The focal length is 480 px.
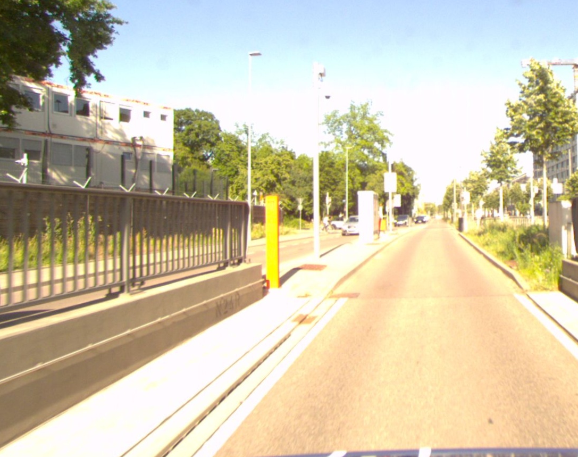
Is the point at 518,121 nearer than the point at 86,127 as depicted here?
Yes

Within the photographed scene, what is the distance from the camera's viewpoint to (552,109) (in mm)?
13500

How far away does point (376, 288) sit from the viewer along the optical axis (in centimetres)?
969

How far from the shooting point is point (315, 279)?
10.4m

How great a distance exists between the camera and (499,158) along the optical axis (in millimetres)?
23090

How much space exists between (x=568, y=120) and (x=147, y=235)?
13.2 meters

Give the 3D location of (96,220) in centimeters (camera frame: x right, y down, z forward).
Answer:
(-161, -8, 505)

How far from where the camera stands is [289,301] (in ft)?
28.3

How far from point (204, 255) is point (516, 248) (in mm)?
7696

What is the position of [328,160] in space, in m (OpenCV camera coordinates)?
(6.96, -10.48, 76.48)

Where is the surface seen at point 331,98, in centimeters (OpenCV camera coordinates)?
(126, -351, 1318)

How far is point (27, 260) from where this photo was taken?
4.30 meters

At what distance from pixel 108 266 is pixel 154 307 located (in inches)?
26.1

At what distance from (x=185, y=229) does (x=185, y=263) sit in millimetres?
422

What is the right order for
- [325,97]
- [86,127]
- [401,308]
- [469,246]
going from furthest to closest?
[86,127] > [469,246] > [325,97] > [401,308]

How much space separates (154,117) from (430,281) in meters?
28.7

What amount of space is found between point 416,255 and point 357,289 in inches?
264

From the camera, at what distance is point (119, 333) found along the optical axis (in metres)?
4.90

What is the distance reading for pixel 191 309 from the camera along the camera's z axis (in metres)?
6.16

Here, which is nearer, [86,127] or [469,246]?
[469,246]

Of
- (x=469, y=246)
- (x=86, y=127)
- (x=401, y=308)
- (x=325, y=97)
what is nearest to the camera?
(x=401, y=308)

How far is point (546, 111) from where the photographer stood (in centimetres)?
1410

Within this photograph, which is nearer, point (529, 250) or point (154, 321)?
point (154, 321)
